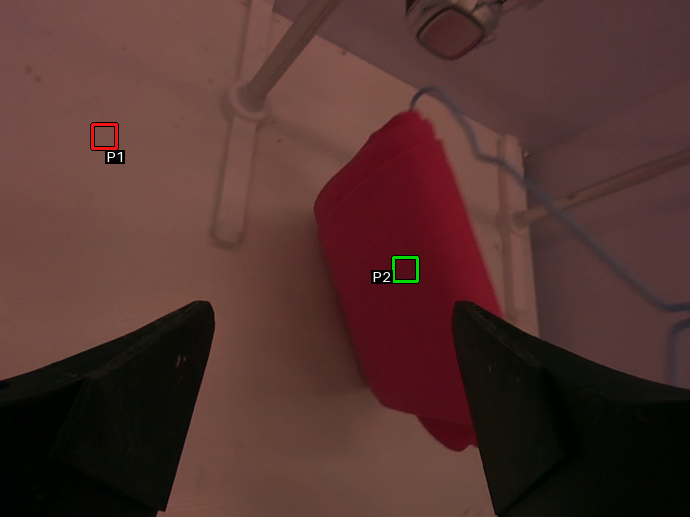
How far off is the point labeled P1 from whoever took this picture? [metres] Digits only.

0.428

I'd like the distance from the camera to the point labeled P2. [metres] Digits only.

0.352

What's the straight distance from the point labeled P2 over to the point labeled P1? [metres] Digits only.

0.337

